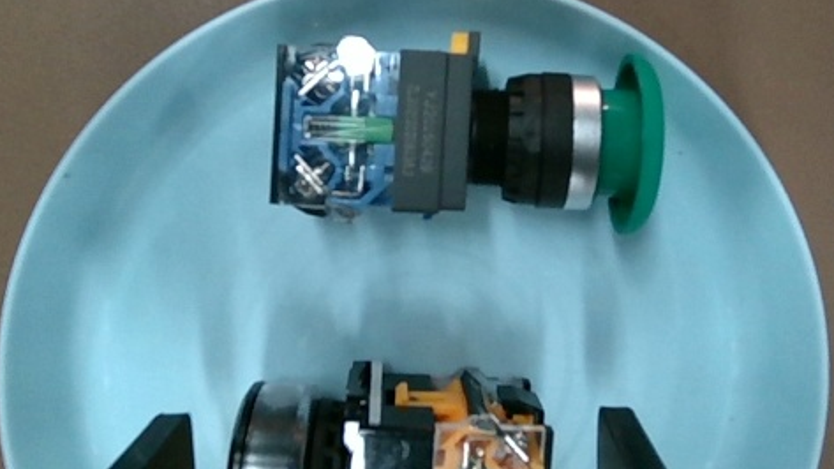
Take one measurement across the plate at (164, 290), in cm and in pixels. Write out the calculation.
Real span ≈ 17.6 cm
Edges: (11, 275), (815, 275)
Span in pixels = 815 - 11 = 804 px
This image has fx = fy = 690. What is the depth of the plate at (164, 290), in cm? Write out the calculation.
Depth = focal length * real span / span in pixels = 690 * 17.6 / 804 = 15.1 cm
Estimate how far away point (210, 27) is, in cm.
14.4
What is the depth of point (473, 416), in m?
0.146
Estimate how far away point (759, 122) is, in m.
0.169
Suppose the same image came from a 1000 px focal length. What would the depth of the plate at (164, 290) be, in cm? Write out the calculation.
Depth = focal length * real span / span in pixels = 1000 * 17.6 / 804 = 21.9 cm
